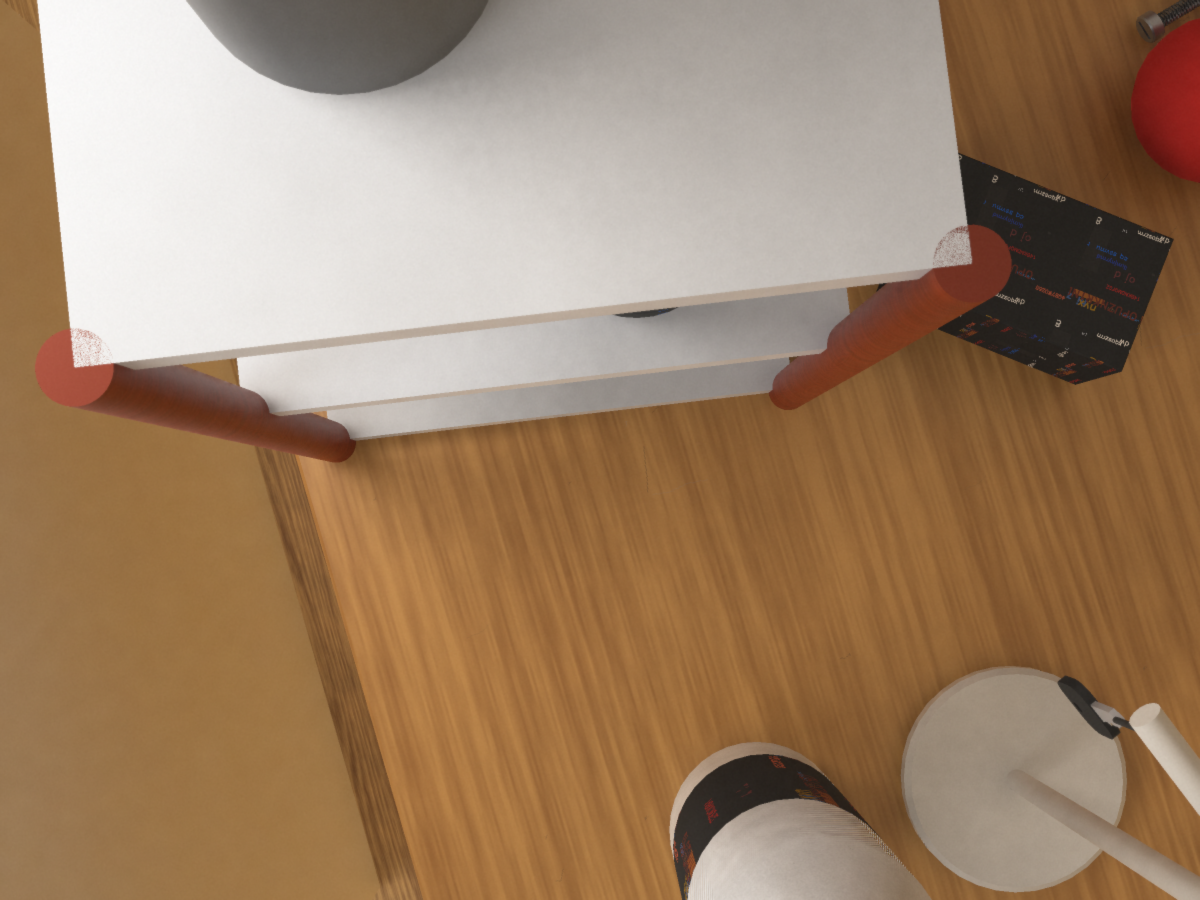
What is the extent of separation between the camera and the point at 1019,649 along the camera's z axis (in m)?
0.765

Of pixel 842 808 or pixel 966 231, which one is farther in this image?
pixel 842 808

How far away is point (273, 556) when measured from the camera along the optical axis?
159.2cm

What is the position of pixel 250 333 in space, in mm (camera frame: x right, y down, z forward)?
(-89, -30, 388)

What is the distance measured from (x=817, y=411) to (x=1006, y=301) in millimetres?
115

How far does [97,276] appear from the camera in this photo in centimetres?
38.8

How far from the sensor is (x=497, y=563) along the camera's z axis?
76.7cm

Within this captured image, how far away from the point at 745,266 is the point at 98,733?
702 mm

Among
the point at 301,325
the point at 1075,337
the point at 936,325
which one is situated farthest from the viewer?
the point at 1075,337

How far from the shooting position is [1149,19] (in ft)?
2.508

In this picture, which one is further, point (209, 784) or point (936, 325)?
point (209, 784)

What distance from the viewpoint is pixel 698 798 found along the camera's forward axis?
2.274 ft

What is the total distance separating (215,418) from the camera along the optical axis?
49.7 centimetres

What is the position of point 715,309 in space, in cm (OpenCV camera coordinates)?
(4.4, -5.3, 57.1)

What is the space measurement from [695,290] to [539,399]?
0.369 meters

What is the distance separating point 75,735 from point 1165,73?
2.327ft

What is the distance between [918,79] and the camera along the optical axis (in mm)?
391

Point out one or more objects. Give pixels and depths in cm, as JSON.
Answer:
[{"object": "box", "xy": [1059, 277], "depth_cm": 70.3}]
